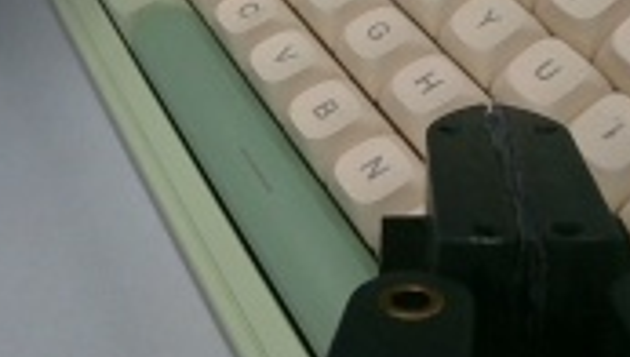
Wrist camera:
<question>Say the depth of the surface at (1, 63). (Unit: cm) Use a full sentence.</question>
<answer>The camera sees the surface at (1, 63) at a depth of 24.5 cm.</answer>
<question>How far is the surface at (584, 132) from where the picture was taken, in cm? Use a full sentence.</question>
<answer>The range from the camera to the surface at (584, 132) is 13.8 cm.</answer>
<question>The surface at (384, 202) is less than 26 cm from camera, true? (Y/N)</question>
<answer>Y</answer>
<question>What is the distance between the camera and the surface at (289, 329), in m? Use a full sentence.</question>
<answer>The z-distance from the camera to the surface at (289, 329) is 0.142 m.</answer>
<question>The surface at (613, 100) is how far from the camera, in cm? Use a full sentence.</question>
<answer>The camera sees the surface at (613, 100) at a depth of 13.8 cm.</answer>
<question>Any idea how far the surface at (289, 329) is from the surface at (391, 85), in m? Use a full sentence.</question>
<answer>A straight line from the surface at (289, 329) to the surface at (391, 85) would be 0.051 m long.</answer>
